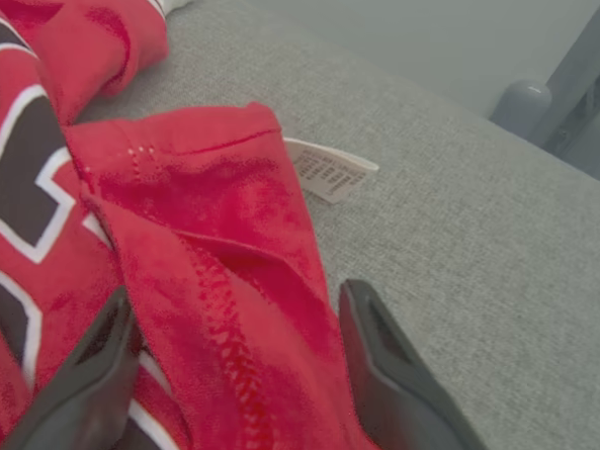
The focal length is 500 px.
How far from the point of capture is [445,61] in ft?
1.53

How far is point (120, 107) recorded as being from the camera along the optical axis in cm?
18.8

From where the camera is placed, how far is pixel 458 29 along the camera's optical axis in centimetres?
44.5

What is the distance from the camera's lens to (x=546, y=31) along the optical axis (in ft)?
1.39

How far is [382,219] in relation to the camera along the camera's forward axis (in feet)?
0.67

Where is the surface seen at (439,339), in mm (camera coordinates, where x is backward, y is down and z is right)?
(-184, 40, 48)

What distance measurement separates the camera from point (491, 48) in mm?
446

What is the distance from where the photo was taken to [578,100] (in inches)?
17.76

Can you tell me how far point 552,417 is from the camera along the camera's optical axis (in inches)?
7.06

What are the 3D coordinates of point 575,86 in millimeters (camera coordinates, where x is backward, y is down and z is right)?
(-446, -116, 228)

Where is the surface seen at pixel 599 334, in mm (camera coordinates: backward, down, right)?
(-208, 42, 114)

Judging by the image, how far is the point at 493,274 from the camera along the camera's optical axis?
0.695ft
